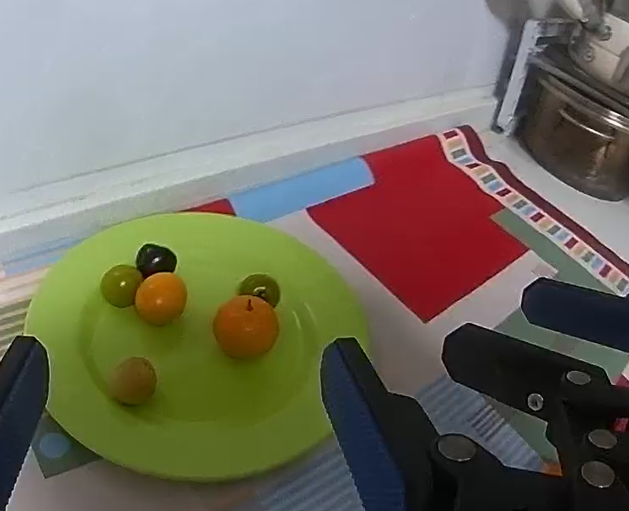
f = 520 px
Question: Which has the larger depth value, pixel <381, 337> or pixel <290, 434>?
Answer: pixel <381, 337>

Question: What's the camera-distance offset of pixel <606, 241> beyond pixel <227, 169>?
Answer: ~11.4 cm

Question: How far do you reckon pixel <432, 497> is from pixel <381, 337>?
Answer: ~29.3 cm

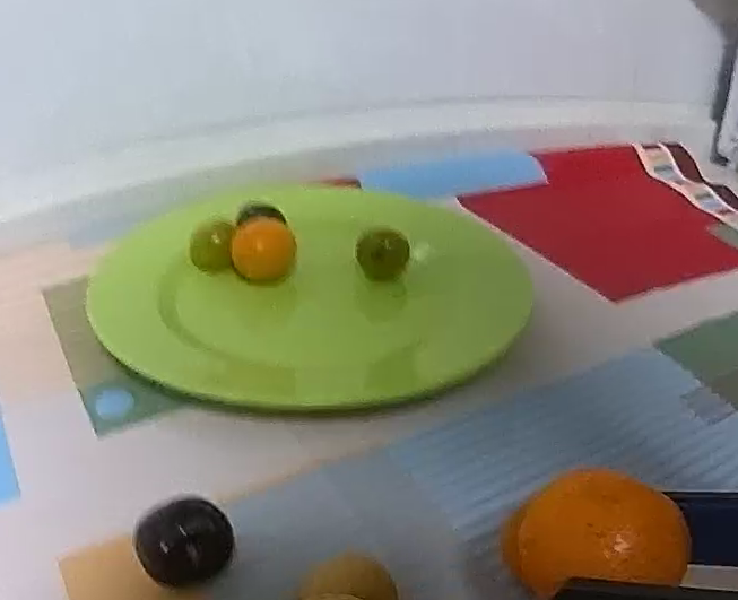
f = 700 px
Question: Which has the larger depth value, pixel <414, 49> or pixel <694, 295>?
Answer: pixel <414, 49>

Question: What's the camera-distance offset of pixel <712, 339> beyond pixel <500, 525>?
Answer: ~12.5 cm

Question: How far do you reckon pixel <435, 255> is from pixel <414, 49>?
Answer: ~17.6 cm

